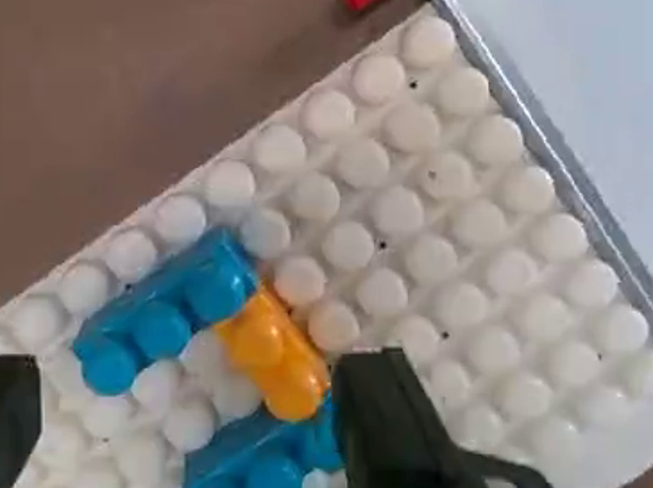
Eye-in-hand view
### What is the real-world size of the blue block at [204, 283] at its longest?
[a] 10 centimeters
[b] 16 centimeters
[a] 10 centimeters

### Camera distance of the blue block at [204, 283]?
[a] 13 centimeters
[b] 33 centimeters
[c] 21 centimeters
[b] 33 centimeters

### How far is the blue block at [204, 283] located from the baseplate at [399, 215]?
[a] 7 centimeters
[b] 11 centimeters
[b] 11 centimeters

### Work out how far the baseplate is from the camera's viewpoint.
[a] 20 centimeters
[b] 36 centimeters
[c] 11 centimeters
[b] 36 centimeters

